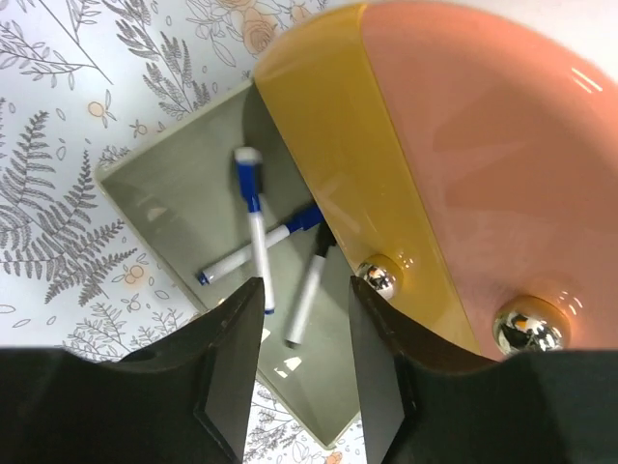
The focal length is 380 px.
<question>distance camera pixel column 343, row 128
Answer in cm.</question>
<answer>14.9</answer>
<question>Of the shiny knobs seen at column 527, row 330 and pixel column 383, row 361, which one is farther from the camera?</question>
<answer>shiny knobs seen at column 527, row 330</answer>
<question>The dark-tipped marker seen at column 306, row 296 or pixel column 481, row 82: which one is farther away from the camera?</question>
<answer>dark-tipped marker seen at column 306, row 296</answer>
